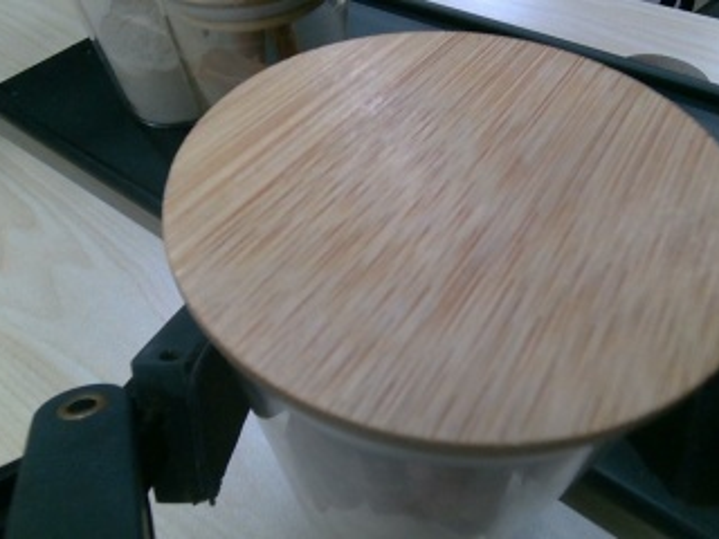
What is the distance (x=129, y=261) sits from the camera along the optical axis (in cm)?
19.9

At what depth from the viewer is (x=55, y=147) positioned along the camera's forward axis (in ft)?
0.738

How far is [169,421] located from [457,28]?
0.276 metres

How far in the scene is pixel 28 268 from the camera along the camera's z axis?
20.0 centimetres

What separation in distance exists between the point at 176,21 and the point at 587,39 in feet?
0.825

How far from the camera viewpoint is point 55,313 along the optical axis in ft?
0.609

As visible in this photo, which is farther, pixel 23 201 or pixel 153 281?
pixel 23 201

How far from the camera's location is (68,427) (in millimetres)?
60

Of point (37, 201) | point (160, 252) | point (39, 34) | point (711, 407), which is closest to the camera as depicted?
point (711, 407)

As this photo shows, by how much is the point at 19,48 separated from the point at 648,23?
0.397 metres

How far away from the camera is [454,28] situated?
0.277 metres

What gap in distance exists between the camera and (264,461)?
14.8cm

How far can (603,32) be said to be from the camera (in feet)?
0.981

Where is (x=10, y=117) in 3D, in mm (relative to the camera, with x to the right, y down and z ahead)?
(-168, -73, 239)

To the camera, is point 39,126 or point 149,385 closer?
point 149,385

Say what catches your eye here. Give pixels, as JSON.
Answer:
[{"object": "round bamboo lid", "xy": [463, 236]}]

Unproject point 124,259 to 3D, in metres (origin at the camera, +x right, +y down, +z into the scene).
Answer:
(-0.095, -0.004, 0.200)
